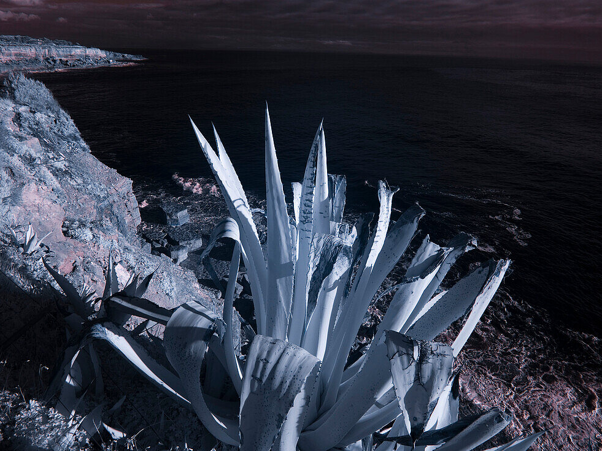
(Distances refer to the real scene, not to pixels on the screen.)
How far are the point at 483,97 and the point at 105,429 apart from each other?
58.9 metres

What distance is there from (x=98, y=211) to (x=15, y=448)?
19.6ft

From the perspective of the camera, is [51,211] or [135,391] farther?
[51,211]

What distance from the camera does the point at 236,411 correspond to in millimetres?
1398

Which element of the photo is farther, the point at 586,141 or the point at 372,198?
the point at 586,141

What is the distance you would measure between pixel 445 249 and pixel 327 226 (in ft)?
1.96

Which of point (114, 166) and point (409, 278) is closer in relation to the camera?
point (409, 278)

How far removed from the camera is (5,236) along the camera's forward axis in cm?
266

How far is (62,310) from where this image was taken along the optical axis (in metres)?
1.46

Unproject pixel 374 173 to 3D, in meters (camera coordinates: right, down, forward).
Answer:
(4.16, -2.97, 18.88)

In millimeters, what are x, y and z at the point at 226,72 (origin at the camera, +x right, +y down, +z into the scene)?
(-17850, -36766, 79188)

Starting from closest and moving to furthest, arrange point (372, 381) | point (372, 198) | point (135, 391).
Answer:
point (372, 381) < point (135, 391) < point (372, 198)

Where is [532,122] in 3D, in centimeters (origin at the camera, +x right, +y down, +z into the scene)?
(2390, -1061, 3483)

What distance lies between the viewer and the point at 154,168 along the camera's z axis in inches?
688

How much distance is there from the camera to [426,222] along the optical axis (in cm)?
1267

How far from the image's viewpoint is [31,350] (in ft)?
4.79

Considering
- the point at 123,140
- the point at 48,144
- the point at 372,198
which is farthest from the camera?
the point at 123,140

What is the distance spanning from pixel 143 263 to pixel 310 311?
341 centimetres

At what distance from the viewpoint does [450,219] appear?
43.4ft

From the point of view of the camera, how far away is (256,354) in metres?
1.00

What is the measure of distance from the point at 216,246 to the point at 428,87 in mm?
61316

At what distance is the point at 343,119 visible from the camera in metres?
33.5

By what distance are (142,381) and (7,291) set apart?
3.28 ft
